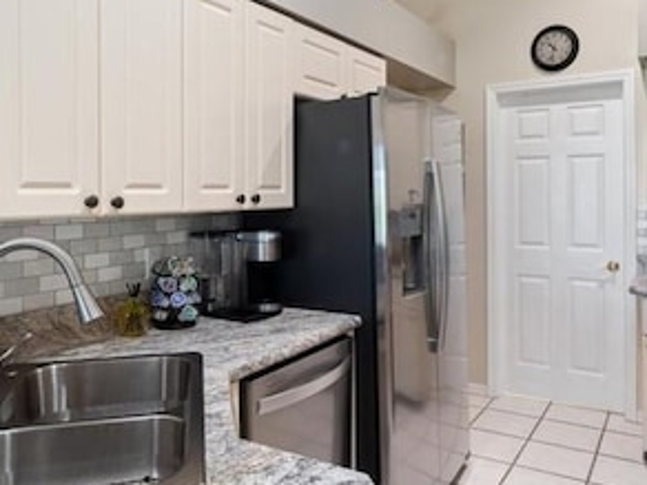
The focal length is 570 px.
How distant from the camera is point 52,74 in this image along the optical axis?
1.50 meters

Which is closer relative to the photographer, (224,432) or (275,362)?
(224,432)

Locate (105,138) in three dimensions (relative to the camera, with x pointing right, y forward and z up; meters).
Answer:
(-0.63, 1.66, 0.31)

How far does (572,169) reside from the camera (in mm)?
3550

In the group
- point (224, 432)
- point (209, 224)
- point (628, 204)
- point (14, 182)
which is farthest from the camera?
point (628, 204)

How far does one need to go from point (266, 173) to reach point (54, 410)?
1.11 meters

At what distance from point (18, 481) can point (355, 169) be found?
144 cm

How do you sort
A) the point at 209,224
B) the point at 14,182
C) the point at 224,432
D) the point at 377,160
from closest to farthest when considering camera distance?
1. the point at 224,432
2. the point at 14,182
3. the point at 377,160
4. the point at 209,224

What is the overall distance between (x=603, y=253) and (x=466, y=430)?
1.47 metres

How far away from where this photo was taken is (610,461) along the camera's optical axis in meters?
2.93

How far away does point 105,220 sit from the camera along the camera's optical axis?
2139 mm

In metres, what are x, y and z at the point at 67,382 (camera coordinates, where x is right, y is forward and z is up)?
(-0.73, 1.67, -0.39)

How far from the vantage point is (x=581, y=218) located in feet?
11.6

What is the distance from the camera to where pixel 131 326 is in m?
2.00

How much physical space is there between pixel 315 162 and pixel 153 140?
74cm

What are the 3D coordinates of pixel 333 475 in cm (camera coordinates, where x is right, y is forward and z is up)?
(2, 102, -40)

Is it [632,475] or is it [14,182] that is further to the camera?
[632,475]

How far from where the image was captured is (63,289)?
6.45 feet

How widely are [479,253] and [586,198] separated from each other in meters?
0.76

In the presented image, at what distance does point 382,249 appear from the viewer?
84.8 inches

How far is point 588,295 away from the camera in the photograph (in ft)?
11.7

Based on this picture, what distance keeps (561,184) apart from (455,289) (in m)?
1.45
